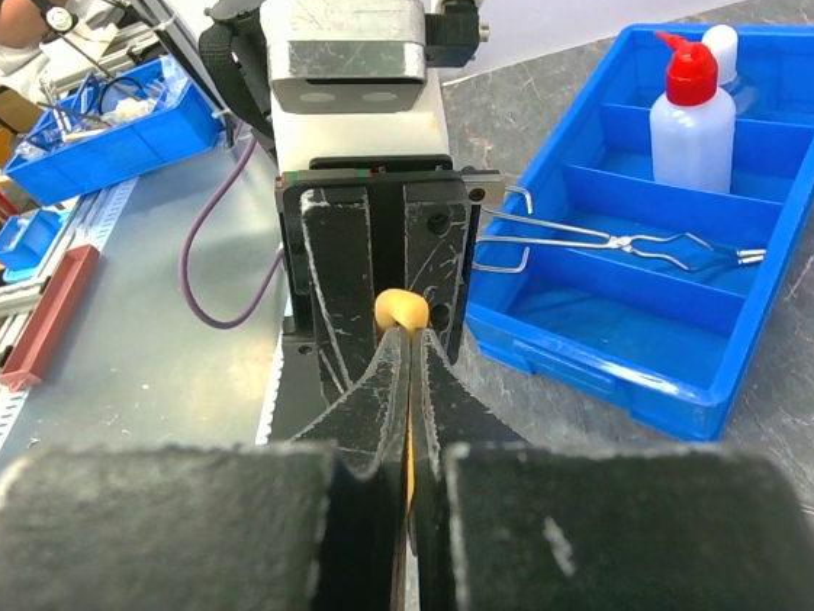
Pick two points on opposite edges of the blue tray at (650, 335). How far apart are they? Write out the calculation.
True size ≈ 19.9 cm
Opposite edges: (547, 143), (795, 243)
Apparent size = √((795 − 547)² + (243 − 143)²) = 267 px
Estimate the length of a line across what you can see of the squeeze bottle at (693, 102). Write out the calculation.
True size ≈ 11.0 cm
Opposite edges: (687, 187), (698, 42)
Apparent size = √((698 − 687)² + (187 − 42)²) = 145 px
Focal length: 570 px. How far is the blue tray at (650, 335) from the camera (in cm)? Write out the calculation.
Distance from the camera = focal length × true size ÷ apparent size = 570 × 19.9 ÷ 267 = 42.5 cm
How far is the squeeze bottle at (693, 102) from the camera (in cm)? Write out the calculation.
Distance from the camera = focal length × true size ÷ apparent size = 570 × 11.0 ÷ 145 = 43.2 cm
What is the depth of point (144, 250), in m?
0.761
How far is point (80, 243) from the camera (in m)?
0.835
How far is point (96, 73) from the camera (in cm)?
100.8
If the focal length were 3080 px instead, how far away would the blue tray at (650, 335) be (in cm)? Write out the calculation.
Distance from the camera = focal length × true size ÷ apparent size = 3080 × 19.9 ÷ 267 = 229.6 cm
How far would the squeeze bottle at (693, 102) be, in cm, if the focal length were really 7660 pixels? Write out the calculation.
Distance from the camera = focal length × true size ÷ apparent size = 7660 × 11.0 ÷ 145 = 581.1 cm
